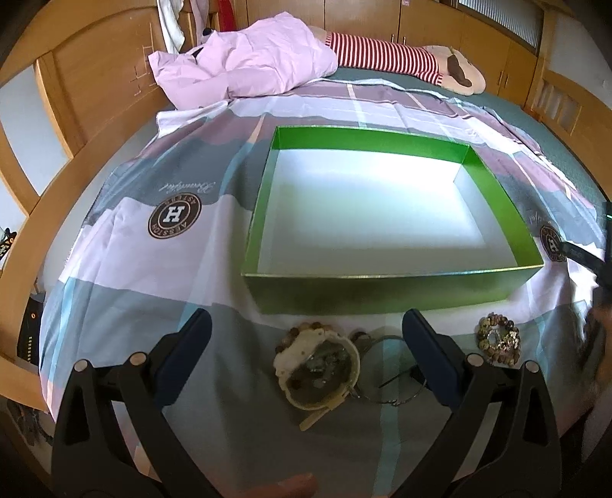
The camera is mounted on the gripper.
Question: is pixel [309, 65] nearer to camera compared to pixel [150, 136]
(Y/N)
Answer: N

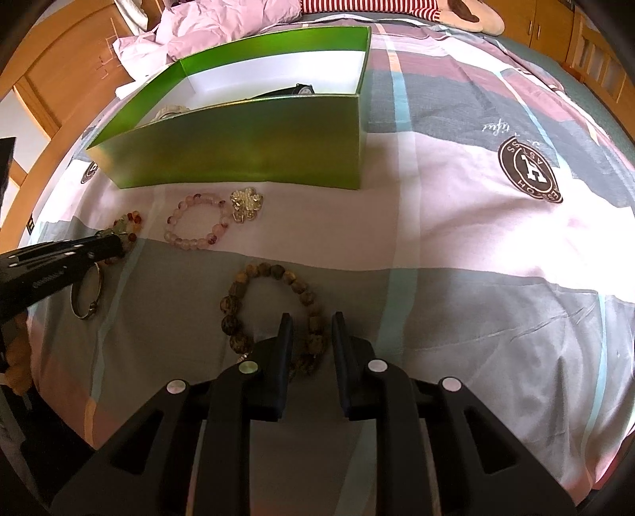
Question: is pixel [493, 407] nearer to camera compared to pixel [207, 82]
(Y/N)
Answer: Y

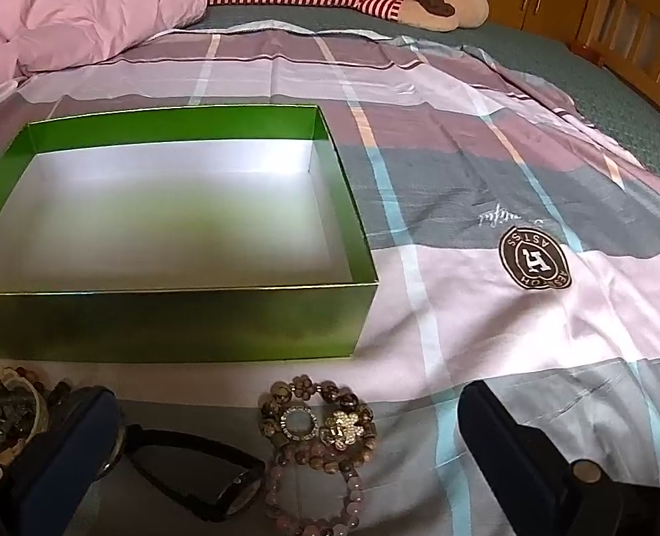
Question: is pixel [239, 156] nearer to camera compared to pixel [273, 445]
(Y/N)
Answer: N

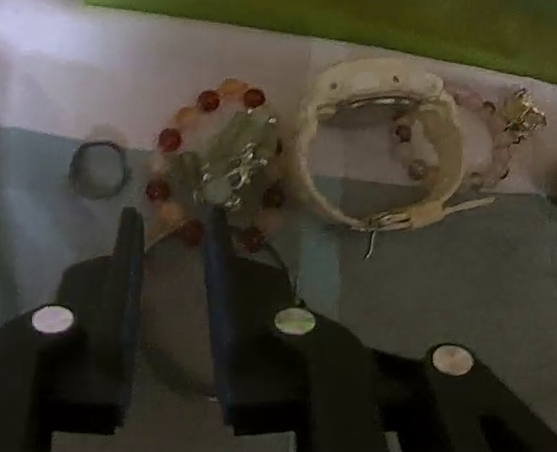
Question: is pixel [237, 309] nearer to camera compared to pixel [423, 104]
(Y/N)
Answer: Y

